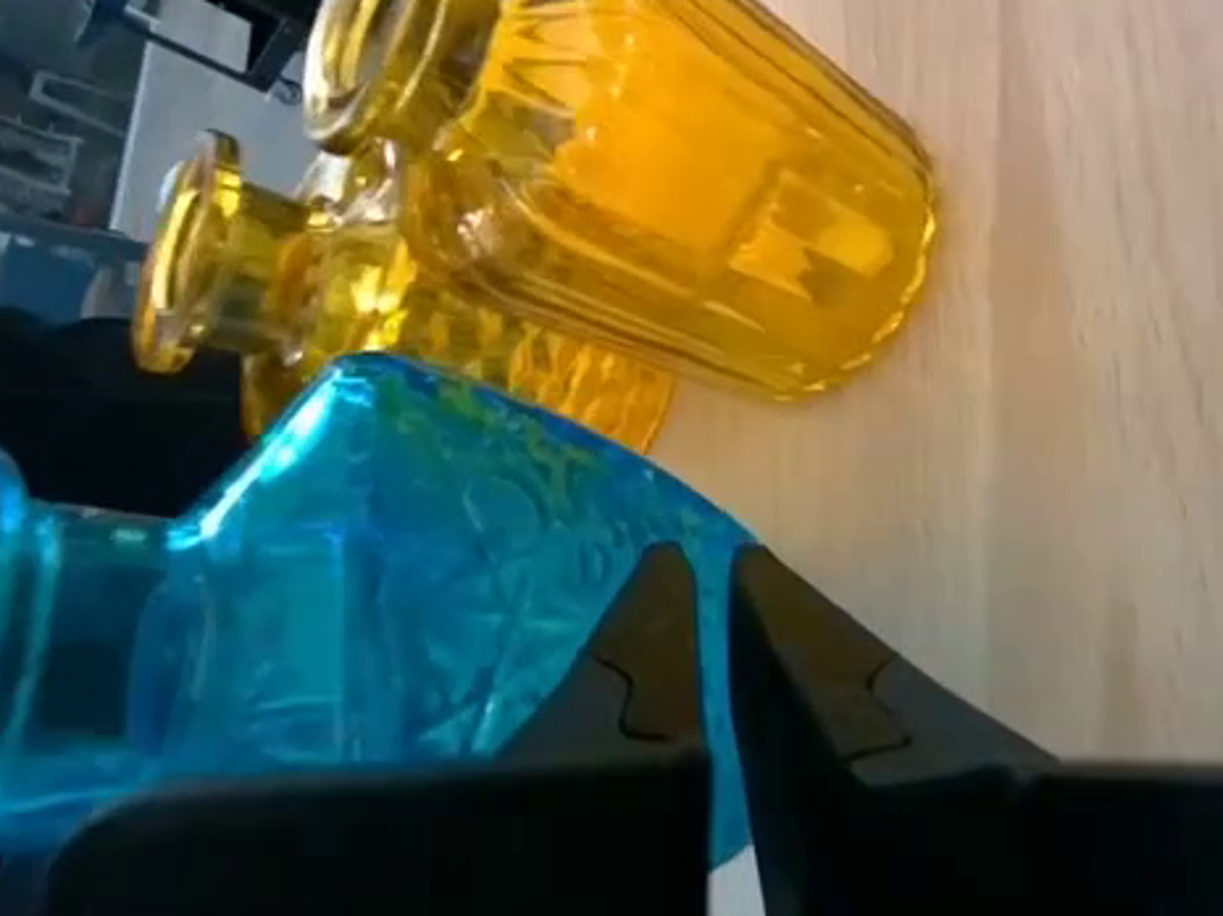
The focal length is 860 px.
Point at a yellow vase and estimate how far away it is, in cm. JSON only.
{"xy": [671, 196], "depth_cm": 12.9}
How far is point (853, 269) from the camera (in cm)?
15.0
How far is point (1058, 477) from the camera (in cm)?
13.3
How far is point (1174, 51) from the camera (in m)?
0.13
